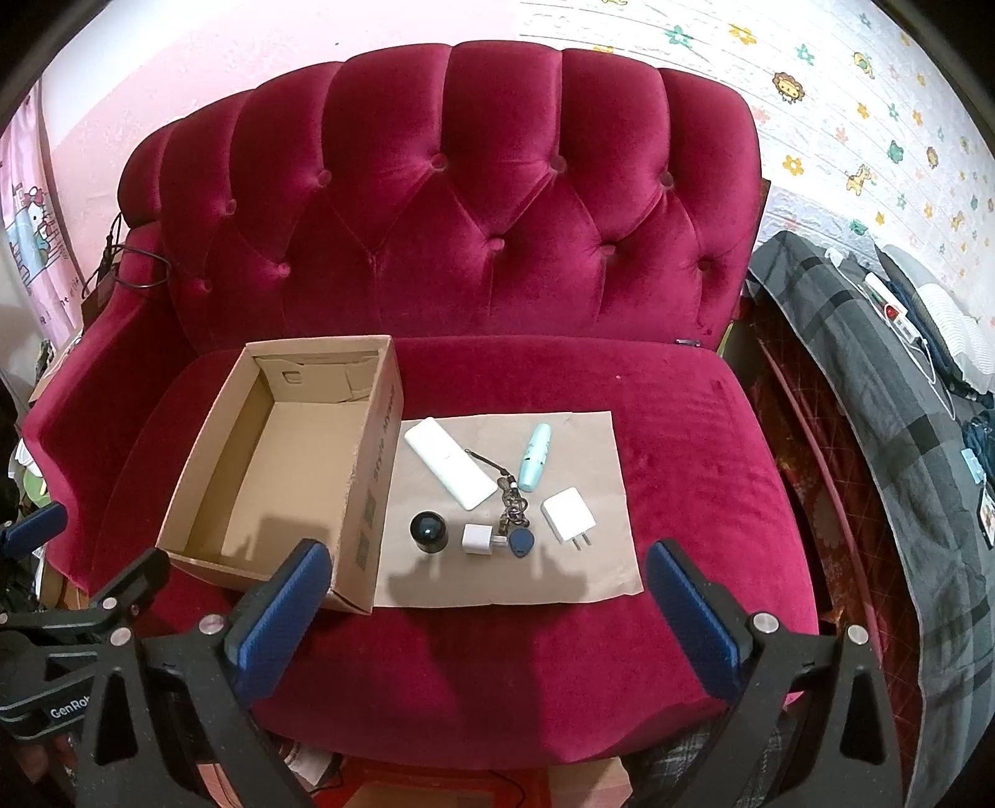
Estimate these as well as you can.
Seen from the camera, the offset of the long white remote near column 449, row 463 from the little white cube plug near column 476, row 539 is 33 mm left, 74 mm up and 62 mm forward.
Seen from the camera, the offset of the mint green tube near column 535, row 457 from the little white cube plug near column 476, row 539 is 67 mm right, 81 mm up and 64 mm forward.
